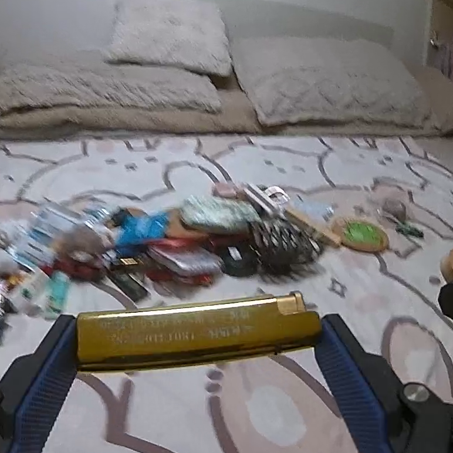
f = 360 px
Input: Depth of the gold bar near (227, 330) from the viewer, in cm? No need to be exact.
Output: Around 11 centimeters.
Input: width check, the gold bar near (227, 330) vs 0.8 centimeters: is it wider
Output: Yes.
